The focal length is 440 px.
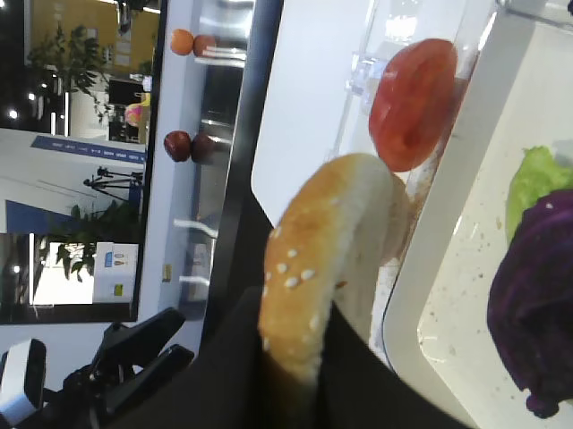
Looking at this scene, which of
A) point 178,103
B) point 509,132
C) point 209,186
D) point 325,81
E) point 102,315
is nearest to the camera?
point 509,132

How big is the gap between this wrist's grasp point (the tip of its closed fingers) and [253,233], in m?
0.707

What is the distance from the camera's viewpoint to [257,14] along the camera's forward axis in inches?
27.48

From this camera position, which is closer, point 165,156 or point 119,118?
point 165,156

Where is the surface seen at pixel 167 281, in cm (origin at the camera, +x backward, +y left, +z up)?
(-163.4, 45.2, -29.9)

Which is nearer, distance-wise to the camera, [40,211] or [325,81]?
[325,81]

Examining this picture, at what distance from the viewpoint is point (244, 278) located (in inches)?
34.02

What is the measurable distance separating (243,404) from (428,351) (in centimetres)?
27.4

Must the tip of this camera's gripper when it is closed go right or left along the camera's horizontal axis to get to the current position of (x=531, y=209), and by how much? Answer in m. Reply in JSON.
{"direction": "right", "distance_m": 0.113}

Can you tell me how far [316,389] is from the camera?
0.084 meters

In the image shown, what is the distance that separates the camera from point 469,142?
271mm

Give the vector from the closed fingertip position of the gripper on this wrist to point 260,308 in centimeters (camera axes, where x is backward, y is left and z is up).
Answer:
(2.0, 0.6, 0.8)

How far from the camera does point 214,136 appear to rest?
3.320 feet

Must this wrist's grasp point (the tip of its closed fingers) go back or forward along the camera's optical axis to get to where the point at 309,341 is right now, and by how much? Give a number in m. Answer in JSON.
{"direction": "back", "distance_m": 0.033}

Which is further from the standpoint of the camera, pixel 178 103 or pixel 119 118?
pixel 119 118

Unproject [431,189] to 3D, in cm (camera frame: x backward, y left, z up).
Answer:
(-28.2, -9.2, 0.7)

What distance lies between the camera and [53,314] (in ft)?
5.819

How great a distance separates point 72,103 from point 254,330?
488.6 cm

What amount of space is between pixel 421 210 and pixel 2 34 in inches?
198.29

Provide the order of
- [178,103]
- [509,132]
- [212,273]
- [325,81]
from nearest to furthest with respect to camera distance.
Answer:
[509,132]
[325,81]
[212,273]
[178,103]

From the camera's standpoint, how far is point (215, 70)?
1.093 meters

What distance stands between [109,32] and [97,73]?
1.363 feet

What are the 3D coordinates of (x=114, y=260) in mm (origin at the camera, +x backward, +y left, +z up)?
(-1961, 781, -266)

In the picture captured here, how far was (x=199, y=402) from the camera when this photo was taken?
0.068m

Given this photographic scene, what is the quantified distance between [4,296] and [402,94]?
4.789 meters

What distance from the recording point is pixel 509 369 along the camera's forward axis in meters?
0.195

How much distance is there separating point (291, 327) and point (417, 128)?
233mm
